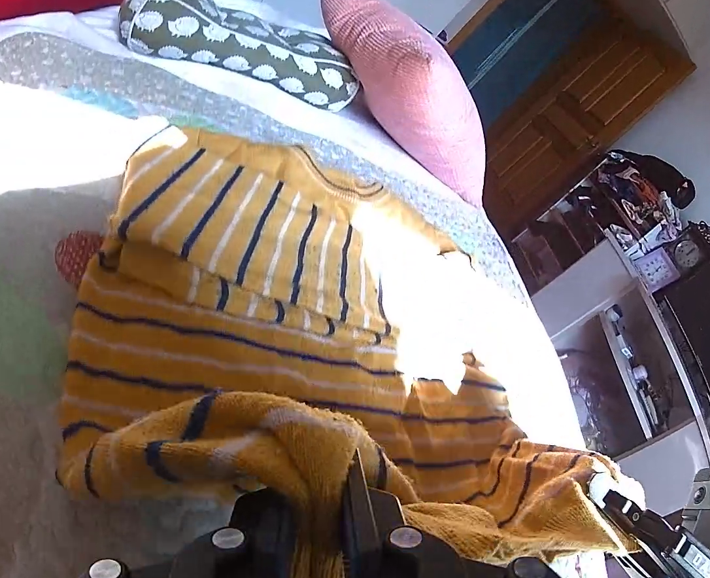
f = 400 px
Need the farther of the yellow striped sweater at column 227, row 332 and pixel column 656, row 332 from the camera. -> pixel column 656, row 332
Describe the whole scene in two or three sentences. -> A mustard-yellow knitted garment with dark blue and pale stripes lies partly folded on a bed, with black gripper parts at the bottom edge of the view. A patterned bolster and a pink pillow rest at the far side of the bed, and bright sunlight falls across the fabric. To the right, a wooden door and shelves holding clothes, clocks and other items are visible at a tilted angle.
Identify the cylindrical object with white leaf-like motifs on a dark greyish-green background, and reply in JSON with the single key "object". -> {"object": "bolster pillow"}
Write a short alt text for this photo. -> A robotic gripper handles a striped mustard sweater on a sunlit bed.
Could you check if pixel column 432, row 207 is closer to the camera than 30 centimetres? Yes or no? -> no
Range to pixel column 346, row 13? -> about 60.5 centimetres
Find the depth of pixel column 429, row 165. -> about 73.3 centimetres
